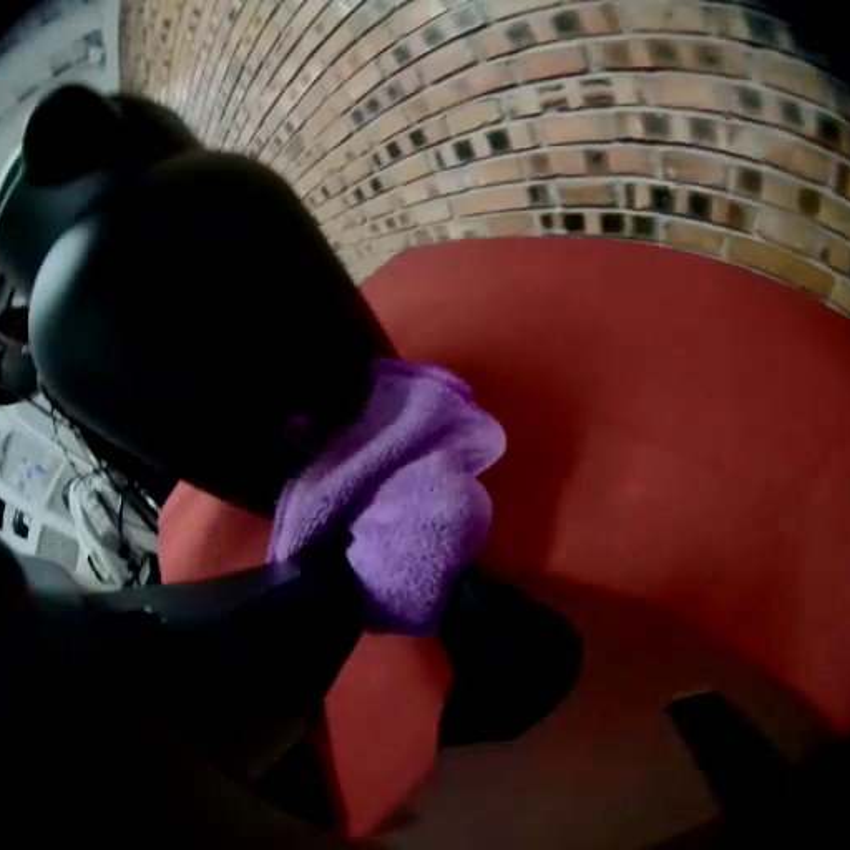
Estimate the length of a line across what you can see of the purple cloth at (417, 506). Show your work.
Real size ≈ 6.9 cm
Edges: (328, 447), (480, 548)
Apparent size = √((480 − 328)² + (548 − 447)²) = 182 px
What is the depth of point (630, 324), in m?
0.121
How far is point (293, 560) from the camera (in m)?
0.077
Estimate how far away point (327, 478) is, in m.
0.092
